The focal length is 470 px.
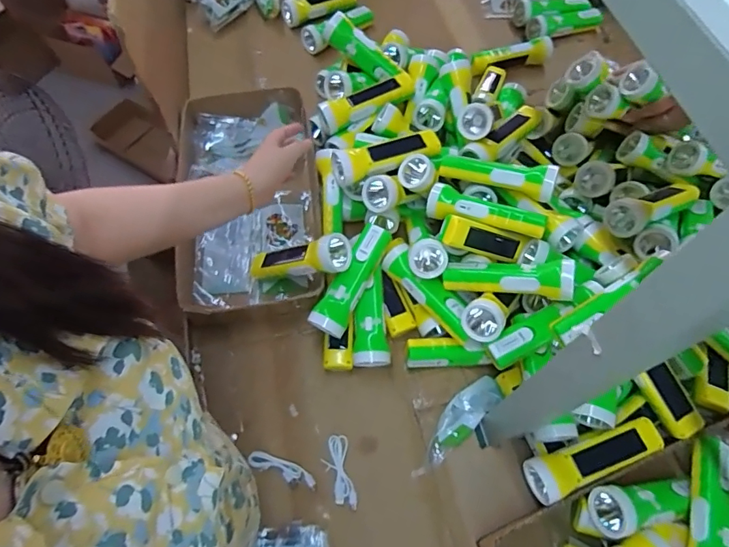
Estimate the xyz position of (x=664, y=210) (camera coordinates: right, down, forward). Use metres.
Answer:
(0.448, -0.094, 0.707)

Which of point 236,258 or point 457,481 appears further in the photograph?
point 236,258

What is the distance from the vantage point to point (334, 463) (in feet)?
2.11

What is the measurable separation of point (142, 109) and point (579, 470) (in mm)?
2071

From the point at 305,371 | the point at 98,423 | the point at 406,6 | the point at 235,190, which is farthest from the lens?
the point at 406,6

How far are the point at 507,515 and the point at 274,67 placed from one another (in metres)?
1.01

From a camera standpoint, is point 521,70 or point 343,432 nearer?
point 343,432

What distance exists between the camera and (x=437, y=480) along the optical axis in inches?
25.18

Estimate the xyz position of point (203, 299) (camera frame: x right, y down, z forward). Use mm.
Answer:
(-251, 40, 741)

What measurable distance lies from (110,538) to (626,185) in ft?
2.67

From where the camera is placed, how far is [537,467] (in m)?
0.58

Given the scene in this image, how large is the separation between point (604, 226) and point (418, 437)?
41.6 centimetres

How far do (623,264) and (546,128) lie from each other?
13.65 inches

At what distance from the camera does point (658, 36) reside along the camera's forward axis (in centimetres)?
31.3

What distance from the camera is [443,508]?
24.47 inches

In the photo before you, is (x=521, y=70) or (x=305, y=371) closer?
(x=305, y=371)

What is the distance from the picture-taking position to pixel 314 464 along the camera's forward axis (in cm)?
64.4

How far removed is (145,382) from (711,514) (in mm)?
655

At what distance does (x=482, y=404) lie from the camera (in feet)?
2.25

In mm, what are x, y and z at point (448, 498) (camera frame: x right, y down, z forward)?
(111, 298, 628)

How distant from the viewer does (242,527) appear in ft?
1.21

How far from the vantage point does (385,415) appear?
2.231 feet

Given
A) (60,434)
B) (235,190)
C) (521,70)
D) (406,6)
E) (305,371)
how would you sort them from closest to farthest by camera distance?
(60,434) < (235,190) < (305,371) < (521,70) < (406,6)
